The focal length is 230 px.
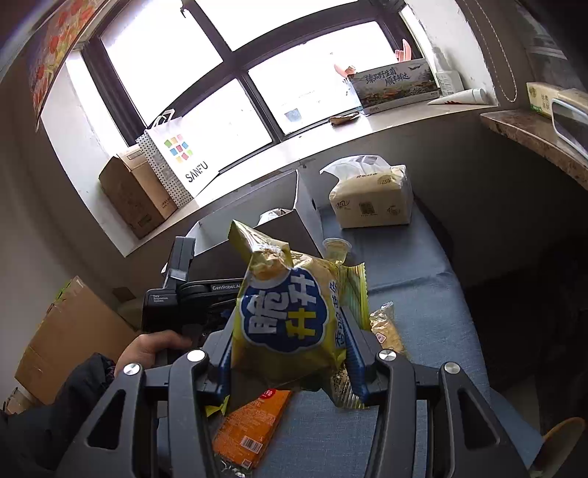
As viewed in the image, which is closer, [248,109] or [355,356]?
[355,356]

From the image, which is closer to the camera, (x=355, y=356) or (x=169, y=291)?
(x=355, y=356)

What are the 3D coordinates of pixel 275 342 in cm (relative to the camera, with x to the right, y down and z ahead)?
(-0.6, 3.3, 8.1)

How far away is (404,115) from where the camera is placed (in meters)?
0.448

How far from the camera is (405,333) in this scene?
8.50 inches

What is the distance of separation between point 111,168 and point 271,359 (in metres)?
1.082

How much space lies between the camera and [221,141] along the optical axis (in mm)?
1046

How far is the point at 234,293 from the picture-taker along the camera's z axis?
9.44 inches

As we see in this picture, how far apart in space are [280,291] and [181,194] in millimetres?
980

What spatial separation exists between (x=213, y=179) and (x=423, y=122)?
3.264 feet

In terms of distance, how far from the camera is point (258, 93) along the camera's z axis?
0.840 metres

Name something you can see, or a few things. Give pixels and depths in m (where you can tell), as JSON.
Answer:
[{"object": "paper bag", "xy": [176, 162], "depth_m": 0.860}, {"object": "tissue pack", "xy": [370, 199], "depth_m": 0.346}, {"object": "blue cloud label", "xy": [290, 313], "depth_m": 0.086}, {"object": "orange packet", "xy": [250, 430], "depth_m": 0.188}, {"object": "white box", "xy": [304, 199]}, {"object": "jelly cup", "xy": [336, 250], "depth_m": 0.352}]

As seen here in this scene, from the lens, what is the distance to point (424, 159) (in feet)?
1.361

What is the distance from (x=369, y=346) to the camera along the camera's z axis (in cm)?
8.2

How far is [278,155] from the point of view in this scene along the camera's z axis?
680 mm

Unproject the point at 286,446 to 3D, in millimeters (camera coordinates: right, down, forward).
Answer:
(-3, 199, 172)

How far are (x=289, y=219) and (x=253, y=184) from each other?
290mm

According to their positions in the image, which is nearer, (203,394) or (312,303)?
(203,394)
